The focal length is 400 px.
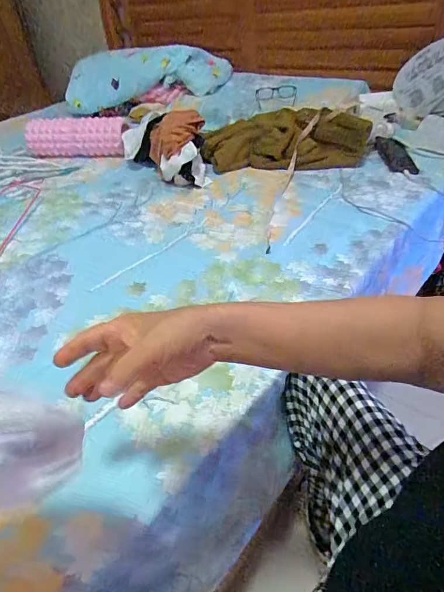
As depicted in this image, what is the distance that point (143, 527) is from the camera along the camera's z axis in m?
0.436

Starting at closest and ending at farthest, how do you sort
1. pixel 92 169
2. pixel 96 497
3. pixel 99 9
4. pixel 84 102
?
pixel 96 497
pixel 92 169
pixel 84 102
pixel 99 9

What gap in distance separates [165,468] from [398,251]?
0.665m

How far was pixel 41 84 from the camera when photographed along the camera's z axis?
218.6 centimetres

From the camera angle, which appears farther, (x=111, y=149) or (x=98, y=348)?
(x=111, y=149)

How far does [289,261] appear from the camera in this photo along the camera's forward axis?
2.475 feet

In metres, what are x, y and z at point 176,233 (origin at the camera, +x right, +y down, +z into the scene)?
(-0.097, -0.134, 0.879)

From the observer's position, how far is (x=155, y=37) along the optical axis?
7.013 feet

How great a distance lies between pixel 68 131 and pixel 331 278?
3.145 ft

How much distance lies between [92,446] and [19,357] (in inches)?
9.43

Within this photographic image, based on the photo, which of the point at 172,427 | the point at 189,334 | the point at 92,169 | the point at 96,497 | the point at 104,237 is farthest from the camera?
the point at 92,169

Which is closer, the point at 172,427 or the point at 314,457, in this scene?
the point at 172,427

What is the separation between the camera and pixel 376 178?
0.981 metres

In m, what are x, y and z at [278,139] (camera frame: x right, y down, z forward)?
(0.156, -0.432, 1.115)

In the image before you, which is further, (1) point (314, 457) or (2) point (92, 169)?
(2) point (92, 169)

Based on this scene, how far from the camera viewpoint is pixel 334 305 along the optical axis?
36.5 centimetres

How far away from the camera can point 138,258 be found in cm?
81.1

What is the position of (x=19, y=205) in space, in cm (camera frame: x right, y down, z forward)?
(-50.9, -22.8, 103.0)

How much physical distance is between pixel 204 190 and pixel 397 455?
0.743 meters

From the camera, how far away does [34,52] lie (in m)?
2.052

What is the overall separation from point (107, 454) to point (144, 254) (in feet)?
1.437

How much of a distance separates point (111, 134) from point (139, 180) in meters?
0.219

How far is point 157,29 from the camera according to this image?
205.5cm
